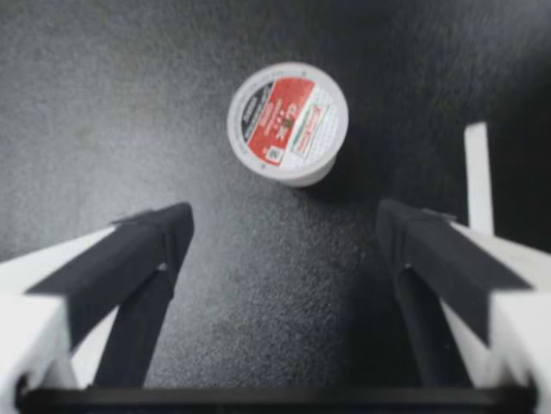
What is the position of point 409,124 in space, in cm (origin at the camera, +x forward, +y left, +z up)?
(25.6, -6.2, 3.8)

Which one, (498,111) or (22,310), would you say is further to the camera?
(498,111)

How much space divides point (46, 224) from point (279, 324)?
4.98 inches

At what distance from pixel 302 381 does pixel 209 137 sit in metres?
0.12

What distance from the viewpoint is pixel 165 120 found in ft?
0.90

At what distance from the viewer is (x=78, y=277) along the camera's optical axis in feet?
0.24

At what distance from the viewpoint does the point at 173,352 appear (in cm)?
25.0

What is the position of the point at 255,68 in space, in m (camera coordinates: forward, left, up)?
(0.273, 0.010, 0.068)

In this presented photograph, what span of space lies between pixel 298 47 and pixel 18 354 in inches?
9.32

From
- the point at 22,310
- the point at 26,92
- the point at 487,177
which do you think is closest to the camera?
the point at 22,310

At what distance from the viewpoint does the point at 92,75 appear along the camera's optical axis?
285 millimetres

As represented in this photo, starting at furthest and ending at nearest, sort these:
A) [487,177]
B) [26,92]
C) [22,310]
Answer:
[26,92] → [487,177] → [22,310]

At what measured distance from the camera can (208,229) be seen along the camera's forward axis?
0.26 m

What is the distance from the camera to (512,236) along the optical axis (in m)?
0.24

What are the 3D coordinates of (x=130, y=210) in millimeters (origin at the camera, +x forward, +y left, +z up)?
(268, 71, -2)

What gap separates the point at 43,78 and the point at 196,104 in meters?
0.09

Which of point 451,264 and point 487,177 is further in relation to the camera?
point 487,177

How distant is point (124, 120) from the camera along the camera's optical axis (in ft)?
0.91

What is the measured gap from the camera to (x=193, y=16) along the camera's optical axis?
0.28 metres

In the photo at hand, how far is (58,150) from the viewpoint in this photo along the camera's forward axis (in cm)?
27.9

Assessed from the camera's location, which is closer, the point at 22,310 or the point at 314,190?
the point at 22,310

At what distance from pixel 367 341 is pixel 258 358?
0.160 feet
